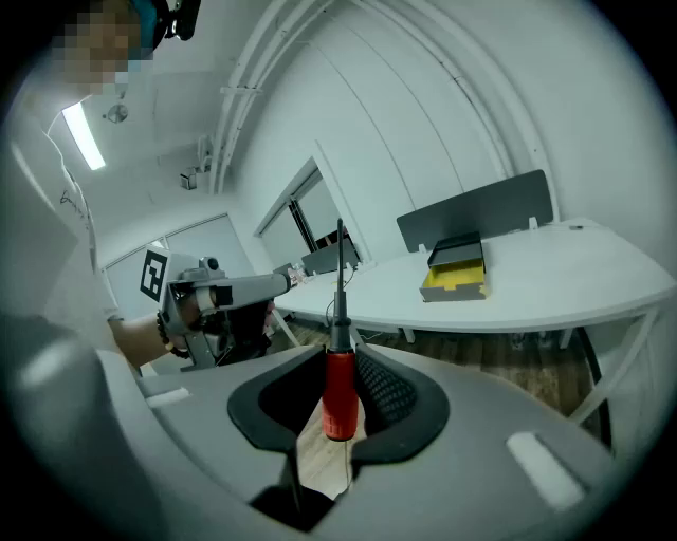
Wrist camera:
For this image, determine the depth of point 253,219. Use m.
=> 2.52
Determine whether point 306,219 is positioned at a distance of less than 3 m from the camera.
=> yes
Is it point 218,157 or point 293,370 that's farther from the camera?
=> point 218,157
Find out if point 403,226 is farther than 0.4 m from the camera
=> yes
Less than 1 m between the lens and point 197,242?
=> no
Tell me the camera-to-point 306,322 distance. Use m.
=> 2.60
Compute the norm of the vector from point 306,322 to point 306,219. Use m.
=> 1.70
